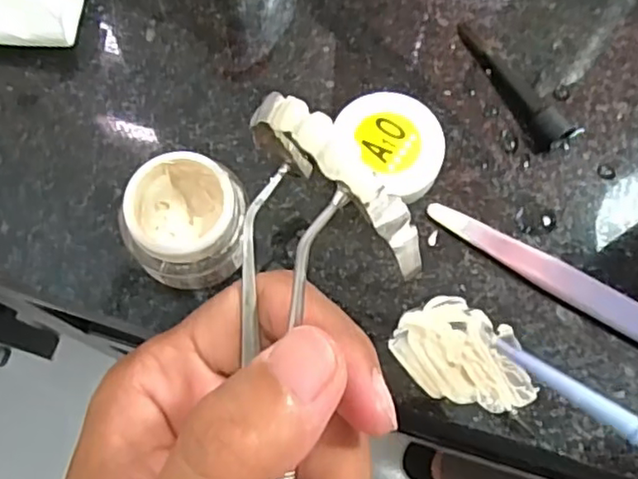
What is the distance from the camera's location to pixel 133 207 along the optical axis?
15.8 cm

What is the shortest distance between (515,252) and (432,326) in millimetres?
31

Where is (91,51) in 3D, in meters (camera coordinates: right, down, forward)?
(-0.071, -0.058, 0.198)

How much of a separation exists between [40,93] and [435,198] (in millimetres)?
122

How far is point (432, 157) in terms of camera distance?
0.179 metres

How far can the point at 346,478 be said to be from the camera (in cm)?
13.6

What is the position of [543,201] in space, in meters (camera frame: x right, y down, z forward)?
(0.065, -0.011, 0.184)

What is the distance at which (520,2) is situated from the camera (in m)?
0.205

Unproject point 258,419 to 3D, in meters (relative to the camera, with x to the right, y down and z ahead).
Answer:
(-0.011, 0.032, 0.114)

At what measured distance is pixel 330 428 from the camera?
142 millimetres

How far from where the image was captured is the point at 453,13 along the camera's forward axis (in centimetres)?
20.4

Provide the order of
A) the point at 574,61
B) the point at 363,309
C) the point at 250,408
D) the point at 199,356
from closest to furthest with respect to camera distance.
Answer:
the point at 250,408 < the point at 199,356 < the point at 363,309 < the point at 574,61

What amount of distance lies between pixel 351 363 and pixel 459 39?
0.381 feet

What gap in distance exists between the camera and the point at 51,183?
0.184 m

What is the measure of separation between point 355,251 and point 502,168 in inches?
2.00

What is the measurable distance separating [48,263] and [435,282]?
0.351 ft

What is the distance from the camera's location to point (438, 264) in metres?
0.178

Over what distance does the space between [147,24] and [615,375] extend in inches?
6.71

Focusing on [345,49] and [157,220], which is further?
[345,49]

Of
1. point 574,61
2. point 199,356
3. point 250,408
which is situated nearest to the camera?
point 250,408

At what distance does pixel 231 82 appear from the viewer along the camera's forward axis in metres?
0.195

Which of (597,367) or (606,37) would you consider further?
(606,37)

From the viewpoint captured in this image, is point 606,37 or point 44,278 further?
point 606,37
